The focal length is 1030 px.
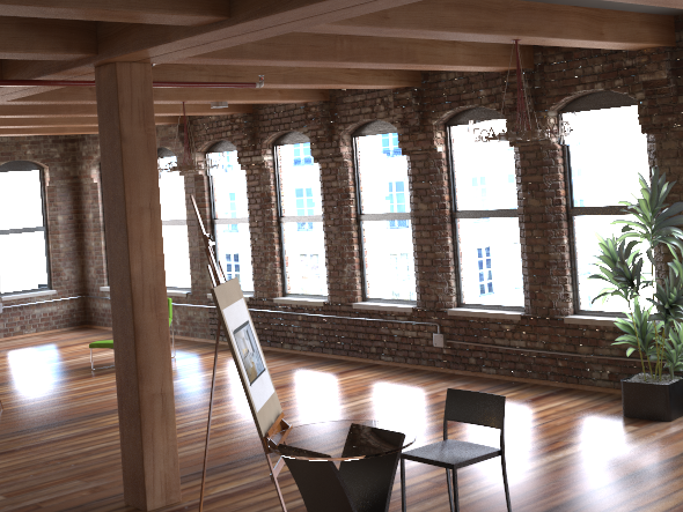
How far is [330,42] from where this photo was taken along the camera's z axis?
819 cm

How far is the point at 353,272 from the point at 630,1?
6558 mm

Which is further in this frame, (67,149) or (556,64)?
(67,149)

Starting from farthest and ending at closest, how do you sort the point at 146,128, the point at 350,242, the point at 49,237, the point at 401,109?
1. the point at 49,237
2. the point at 350,242
3. the point at 401,109
4. the point at 146,128

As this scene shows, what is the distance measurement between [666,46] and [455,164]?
289cm

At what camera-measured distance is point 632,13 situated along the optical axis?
8530 mm

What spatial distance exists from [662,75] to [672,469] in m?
3.42

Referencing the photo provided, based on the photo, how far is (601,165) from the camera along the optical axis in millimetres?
9934

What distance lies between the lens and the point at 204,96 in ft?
35.8

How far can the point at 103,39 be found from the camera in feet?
21.9

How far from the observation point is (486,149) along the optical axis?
752 cm

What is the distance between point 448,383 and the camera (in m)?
10.8

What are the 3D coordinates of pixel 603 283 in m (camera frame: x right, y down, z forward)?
(2.49, 0.25, 10.04)

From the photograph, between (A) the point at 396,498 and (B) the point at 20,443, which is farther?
(B) the point at 20,443

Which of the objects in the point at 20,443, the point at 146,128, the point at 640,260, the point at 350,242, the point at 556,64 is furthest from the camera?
the point at 350,242

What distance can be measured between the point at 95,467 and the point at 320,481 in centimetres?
385

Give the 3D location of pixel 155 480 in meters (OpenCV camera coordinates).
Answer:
(-1.28, 1.54, 7.09)

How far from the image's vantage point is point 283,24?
5.79 meters

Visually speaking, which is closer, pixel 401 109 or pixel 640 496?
pixel 640 496

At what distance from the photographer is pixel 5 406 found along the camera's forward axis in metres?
10.9

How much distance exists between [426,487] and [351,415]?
2.33 meters

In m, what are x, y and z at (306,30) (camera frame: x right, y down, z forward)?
(-0.22, -1.42, 6.36)

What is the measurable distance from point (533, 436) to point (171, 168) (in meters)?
4.51
